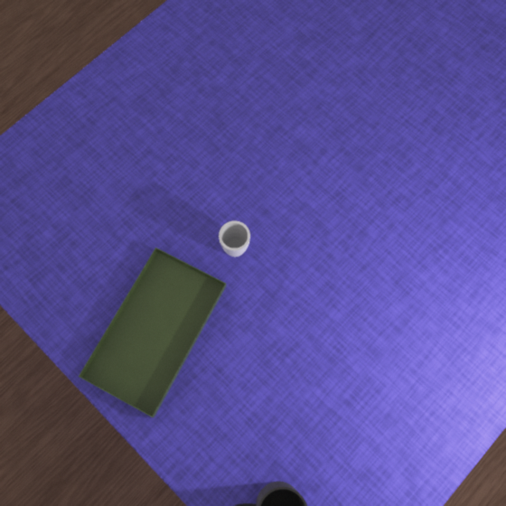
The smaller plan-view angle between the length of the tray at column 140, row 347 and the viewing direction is 25°.
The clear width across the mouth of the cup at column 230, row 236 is 0.04 metres.
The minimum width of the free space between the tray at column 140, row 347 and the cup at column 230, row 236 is 0.05 metres.
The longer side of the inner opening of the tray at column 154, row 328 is 0.25 metres.
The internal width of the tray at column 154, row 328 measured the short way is 0.14 metres.
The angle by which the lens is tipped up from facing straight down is 17°.
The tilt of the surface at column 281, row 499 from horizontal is 0°.
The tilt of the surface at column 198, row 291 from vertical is 90°.
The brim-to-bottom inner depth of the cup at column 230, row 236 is 0.06 metres.
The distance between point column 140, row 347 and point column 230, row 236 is 0.24 metres.
